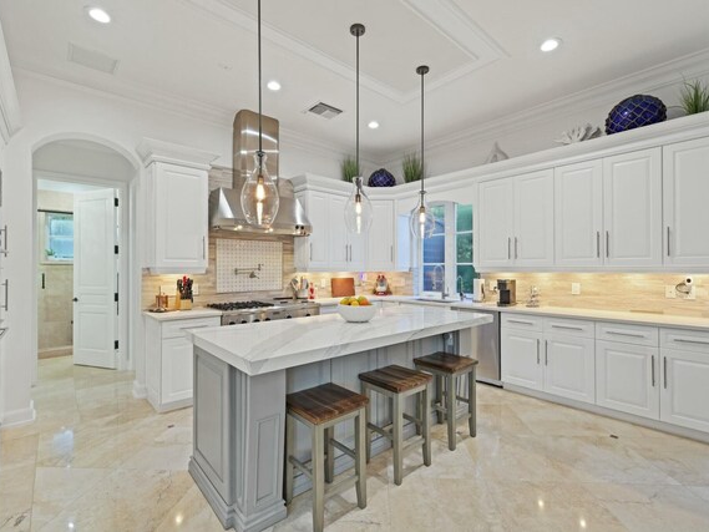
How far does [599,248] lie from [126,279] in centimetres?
550

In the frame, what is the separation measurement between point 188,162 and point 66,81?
4.02 ft

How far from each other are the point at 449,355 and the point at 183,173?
3.12 meters

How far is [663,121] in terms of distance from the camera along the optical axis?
10.9ft

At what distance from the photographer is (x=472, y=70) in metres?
3.55

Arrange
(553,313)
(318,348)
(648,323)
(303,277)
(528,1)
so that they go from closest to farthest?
(318,348) → (528,1) → (648,323) → (553,313) → (303,277)

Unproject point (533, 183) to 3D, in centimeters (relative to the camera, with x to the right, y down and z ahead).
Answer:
(194, -89, 414)

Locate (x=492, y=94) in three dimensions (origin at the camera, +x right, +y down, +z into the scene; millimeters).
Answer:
(1461, -1817, 4047)

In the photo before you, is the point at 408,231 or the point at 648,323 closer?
the point at 648,323

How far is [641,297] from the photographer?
12.1ft

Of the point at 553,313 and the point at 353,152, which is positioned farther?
the point at 353,152

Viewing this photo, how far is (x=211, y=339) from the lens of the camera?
7.23ft

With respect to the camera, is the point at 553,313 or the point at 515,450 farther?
the point at 553,313

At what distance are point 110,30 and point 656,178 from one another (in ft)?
15.1

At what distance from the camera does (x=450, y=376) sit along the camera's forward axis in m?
2.86

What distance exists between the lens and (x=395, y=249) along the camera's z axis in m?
5.61

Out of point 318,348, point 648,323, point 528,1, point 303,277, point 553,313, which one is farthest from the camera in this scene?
point 303,277

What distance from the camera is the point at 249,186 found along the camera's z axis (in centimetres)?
234

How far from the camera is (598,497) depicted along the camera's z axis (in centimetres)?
227

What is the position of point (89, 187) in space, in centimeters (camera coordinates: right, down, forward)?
(-380, -112, 545)

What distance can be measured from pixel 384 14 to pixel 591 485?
3.44 meters

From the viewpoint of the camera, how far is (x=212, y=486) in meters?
2.22

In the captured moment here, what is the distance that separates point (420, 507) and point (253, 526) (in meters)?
0.92
